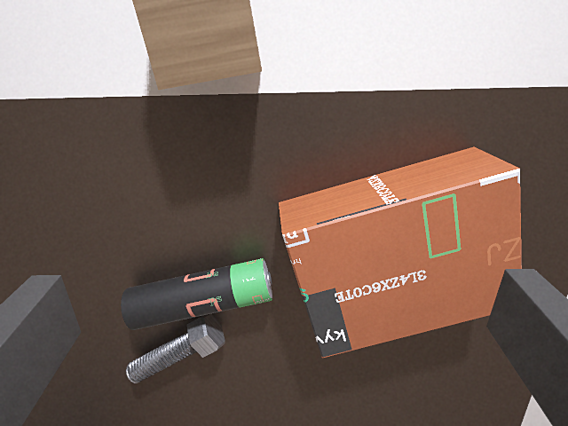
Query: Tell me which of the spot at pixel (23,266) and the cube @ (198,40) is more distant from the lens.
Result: The spot at pixel (23,266) is deeper.
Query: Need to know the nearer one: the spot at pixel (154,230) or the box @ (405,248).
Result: The box @ (405,248) is the nearer one.
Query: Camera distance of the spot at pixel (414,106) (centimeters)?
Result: 16.4 cm, roughly.
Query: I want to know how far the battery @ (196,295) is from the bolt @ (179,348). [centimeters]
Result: About 3.9 cm, straight-line.
